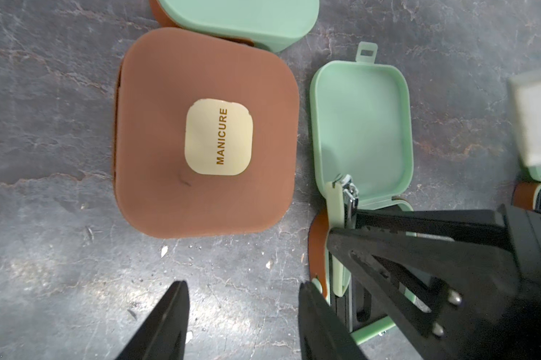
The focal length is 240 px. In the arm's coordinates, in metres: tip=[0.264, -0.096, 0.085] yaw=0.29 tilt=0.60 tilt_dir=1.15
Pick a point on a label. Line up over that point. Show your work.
Label: pixel (217, 121)
Where the gripper would land: (195, 236)
Error right in the picture ≈ 0.005 m
Error up in the picture ≈ 0.070 m
Picture right, in the arm's axes = (cos(yaw), sin(yaw)) = (cos(0.29), sin(0.29)) = (0.958, 0.286)
Picture up, in the arm's axes = (-sin(yaw), cos(yaw)) = (-0.286, 0.958)
Move = error right · picture right + error up · picture up = 0.005 · (0.958, 0.286) + 0.070 · (-0.286, 0.958) = (-0.015, 0.068) m
New position = tip + move = (0.264, -0.096) + (-0.015, 0.068) = (0.249, -0.028) m
Distance to move = √((-0.015)² + 0.068²) = 0.070 m
Lined up before the move (within 0.02 m)? 0.070 ≥ 0.02, so no
